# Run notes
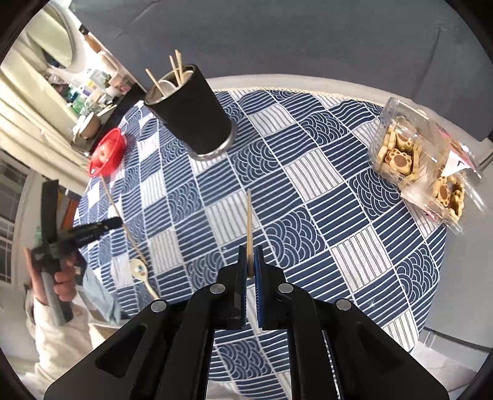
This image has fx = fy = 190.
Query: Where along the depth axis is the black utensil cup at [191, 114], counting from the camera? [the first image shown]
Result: ~26.3 cm
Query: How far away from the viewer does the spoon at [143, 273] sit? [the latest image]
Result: ~31.8 cm
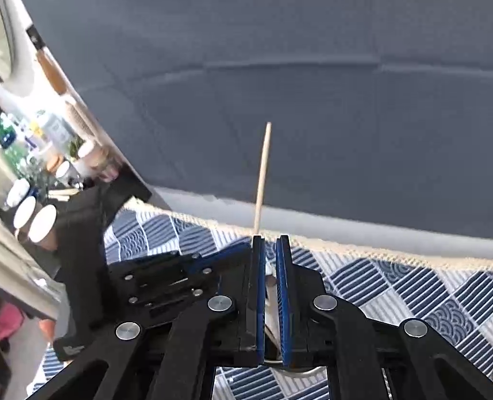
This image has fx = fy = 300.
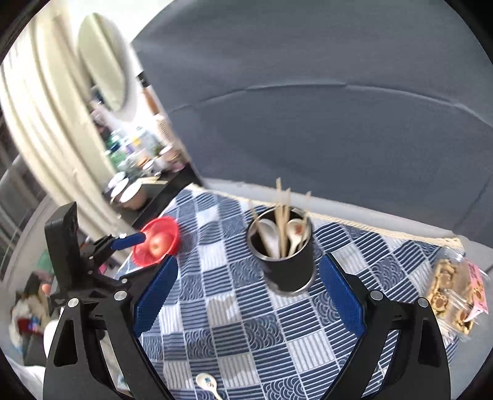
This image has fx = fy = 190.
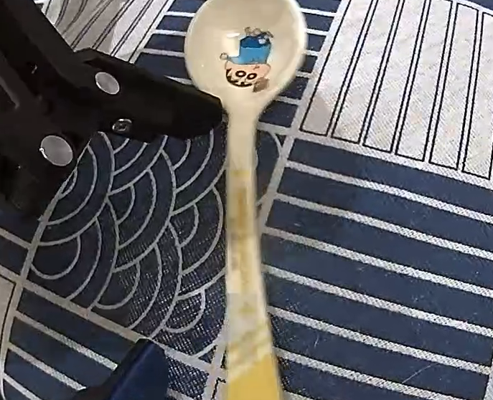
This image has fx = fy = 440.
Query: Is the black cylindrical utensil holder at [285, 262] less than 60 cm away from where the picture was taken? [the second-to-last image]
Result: yes
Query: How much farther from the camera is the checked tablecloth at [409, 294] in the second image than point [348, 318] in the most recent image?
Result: 27.8 cm
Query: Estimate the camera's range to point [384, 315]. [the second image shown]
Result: ~38.7 cm
